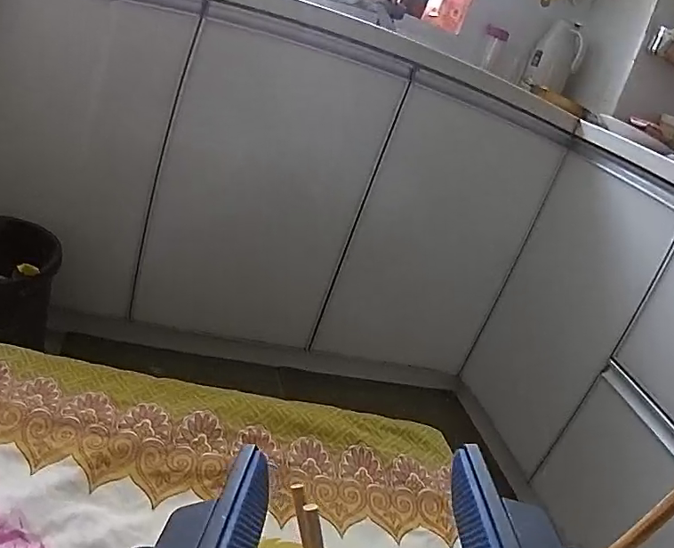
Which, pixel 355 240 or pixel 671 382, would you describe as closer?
pixel 671 382

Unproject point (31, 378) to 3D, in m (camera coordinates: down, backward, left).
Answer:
(0.104, -0.518, 0.330)

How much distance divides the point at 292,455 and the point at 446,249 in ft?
2.374

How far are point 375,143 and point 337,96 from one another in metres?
0.121

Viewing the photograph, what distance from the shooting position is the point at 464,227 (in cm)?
116.8

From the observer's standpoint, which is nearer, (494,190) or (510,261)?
(494,190)

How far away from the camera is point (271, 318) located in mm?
1167

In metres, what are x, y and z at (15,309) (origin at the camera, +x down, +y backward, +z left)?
(0.042, -0.721, 0.482)

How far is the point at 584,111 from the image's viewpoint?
1.389m

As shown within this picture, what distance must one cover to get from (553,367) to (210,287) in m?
0.719

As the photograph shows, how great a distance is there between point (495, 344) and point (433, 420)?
23.5 cm

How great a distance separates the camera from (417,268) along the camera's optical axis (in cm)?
119.0

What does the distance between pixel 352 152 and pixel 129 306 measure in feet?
1.781

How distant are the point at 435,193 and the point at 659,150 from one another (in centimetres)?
67.0

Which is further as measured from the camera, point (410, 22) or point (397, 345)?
point (410, 22)

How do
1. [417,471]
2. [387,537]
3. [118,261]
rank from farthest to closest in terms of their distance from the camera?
[118,261]
[417,471]
[387,537]

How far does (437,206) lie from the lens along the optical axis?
1.131 m

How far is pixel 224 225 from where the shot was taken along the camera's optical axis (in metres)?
1.046

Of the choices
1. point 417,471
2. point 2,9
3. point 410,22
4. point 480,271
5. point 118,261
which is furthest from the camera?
point 410,22

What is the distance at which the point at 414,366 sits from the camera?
1.327 m

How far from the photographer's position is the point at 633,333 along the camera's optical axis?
87.1cm

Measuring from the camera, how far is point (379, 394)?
4.236 ft

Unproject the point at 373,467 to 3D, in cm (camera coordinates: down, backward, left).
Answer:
(21.7, -59.2, -4.0)
